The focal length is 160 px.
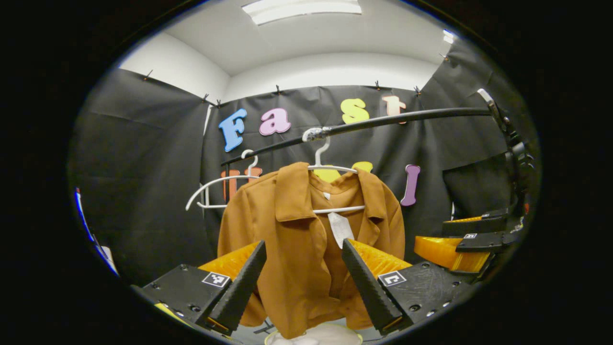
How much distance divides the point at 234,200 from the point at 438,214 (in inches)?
42.55

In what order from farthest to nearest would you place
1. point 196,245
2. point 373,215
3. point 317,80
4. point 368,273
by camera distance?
point 317,80 → point 196,245 → point 373,215 → point 368,273

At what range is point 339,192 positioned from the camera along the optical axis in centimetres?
32.8

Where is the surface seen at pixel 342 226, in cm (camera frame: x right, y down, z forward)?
(6.5, 11.5, 28.7)

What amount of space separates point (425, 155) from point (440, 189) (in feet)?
0.871

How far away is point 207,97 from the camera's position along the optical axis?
92.9 centimetres

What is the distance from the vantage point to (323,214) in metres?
0.296

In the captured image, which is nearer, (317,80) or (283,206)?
(283,206)

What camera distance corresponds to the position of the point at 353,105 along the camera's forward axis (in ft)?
2.888

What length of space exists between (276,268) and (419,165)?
0.942 metres

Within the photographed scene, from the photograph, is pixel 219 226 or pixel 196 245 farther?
pixel 219 226

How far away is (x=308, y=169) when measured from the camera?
29.5cm

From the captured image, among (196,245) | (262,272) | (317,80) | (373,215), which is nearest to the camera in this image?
(262,272)

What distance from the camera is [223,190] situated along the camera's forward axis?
90.2 centimetres

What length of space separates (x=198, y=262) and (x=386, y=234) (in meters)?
1.104

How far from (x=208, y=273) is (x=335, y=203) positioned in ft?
0.913

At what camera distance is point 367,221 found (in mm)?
281

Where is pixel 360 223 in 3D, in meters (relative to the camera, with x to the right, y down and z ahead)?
(0.104, 0.112, 0.293)

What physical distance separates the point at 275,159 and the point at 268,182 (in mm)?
667

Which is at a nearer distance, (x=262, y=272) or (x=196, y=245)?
(x=262, y=272)

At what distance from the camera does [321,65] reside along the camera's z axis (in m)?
1.368

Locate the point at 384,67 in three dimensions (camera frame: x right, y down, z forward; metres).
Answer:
(0.861, -1.413, 1.189)

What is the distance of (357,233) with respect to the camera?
288 millimetres
